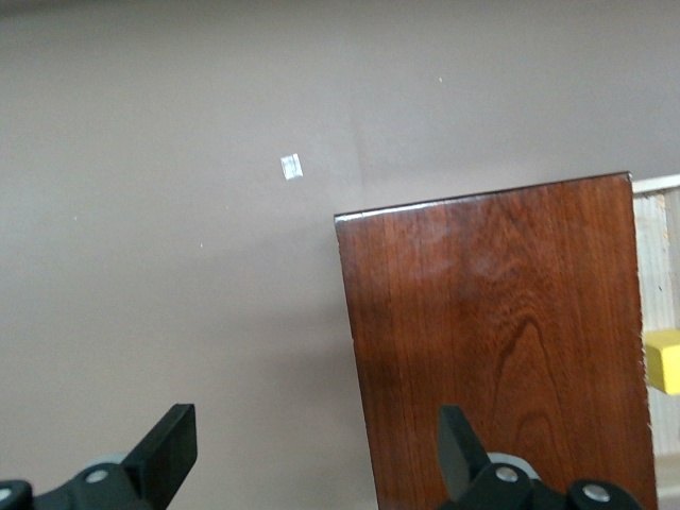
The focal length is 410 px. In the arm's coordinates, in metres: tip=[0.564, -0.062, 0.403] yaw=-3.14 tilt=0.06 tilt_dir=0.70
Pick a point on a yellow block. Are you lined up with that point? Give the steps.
Yellow block: at (662, 344)
Going straight down, the gripper lands at: (348, 268)
Offset right in the image ≈ 0.324 m
Offset up in the image ≈ -0.062 m
Image right, in the arm's axes = (cos(yaw), sin(yaw)) = (cos(-3.14), sin(-3.14)) = (-1.000, -0.002)
Image up, in the arm's axes = (-sin(yaw), cos(yaw)) = (0.002, -1.000)
Move = offset right × image right + offset up × image up = 0.324 × (-1.000, -0.002) + (-0.062) × (0.002, -1.000) = (-0.324, 0.061) m
New position = tip + move = (0.564, -0.062) + (-0.324, 0.061) = (0.240, -0.001) m
Distance to move = √((-0.324)² + 0.061²) = 0.330 m
Lined up (within 0.02 m)? 0.330 ≥ 0.02, so no
